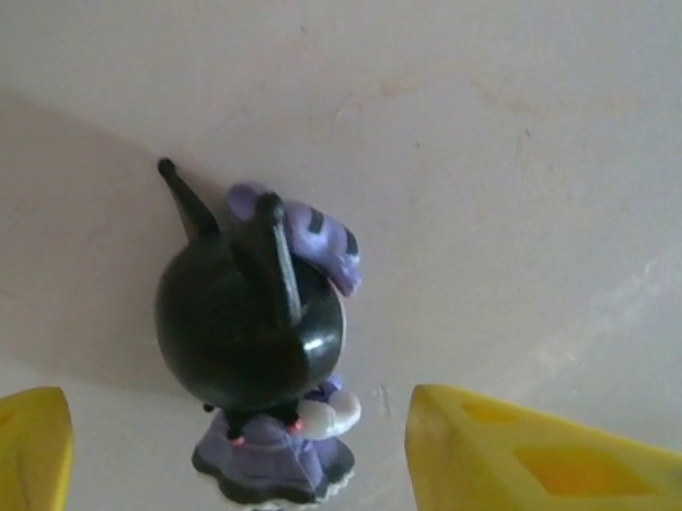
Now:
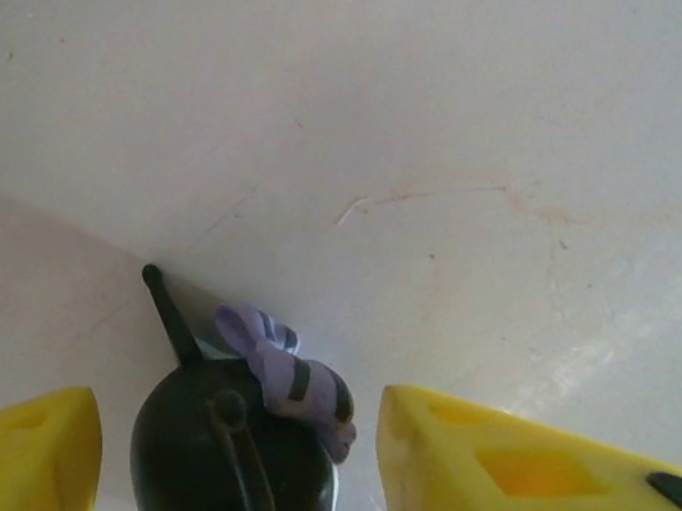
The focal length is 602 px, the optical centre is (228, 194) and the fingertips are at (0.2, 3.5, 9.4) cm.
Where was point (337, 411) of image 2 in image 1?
[347, 247]
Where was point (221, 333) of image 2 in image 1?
[234, 211]
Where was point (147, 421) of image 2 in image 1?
[168, 281]
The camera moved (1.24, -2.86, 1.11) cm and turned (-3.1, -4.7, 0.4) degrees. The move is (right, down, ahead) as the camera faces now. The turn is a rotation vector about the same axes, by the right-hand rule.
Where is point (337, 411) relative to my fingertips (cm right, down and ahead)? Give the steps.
In image 1: (347, 247)
Lens distortion: small
Without the rotation = (347, 247) rotated by (3.1, 4.7, -0.4) degrees = (399, 214)
Disparity in y = 214 - 411 = -197 px
Pixels from centre = 214 - 194 = 20 px
Depth = (focal length * move down - pixels from centre * move ahead) / disparity = (602 * (-2.86) - 20 * 1.11) / (-197) = (-1721.72 - 22.2) / (-197) = -1743.92 / (-197) = 8.9 cm
Right of the camera = (x - centre x) * depth / focal length = (337 - 228) * 8.9 / 602 = 1.6 cm
Down from the camera = (y - centre y) * depth / focal length = (411 - 194) * 8.9 / 602 = 3.2 cm
Offset = (right, down, depth) - fingertips = (1.6, 3.2, 8.9) - (0.2, 3.5, 9.4) = (1.4, -0.3, -0.5) cm
Between the fingers? yes
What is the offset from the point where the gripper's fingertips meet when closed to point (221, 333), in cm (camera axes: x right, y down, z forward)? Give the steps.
In image 1: (234, 211)
Lens distortion: small
Without the rotation = (234, 211) rotated by (3.1, 4.7, -0.4) degrees = (284, 178)
Disparity in y = 178 - 333 = -155 px
Pixels from centre = 178 - 194 = -16 px
Depth = (focal length * move down - pixels from centre * move ahead) / disparity = (602 * (-2.86) - (-16) * 1.11) / (-155) = (-1721.72 - (-17.76)) / (-155) = -1703.96 / (-155) = 11.0 cm
Right of the camera = (x - centre x) * depth / focal length = (221 - 228) * 11.0 / 602 = -0.1 cm
Down from the camera = (y - centre y) * depth / focal length = (333 - 194) * 11.0 / 602 = 2.5 cm
Offset = (right, down, depth) - fingertips = (-0.1, 2.5, 11.0) - (0.2, 3.5, 9.4) = (-0.3, -1.0, 1.6) cm
Between the fingers? no
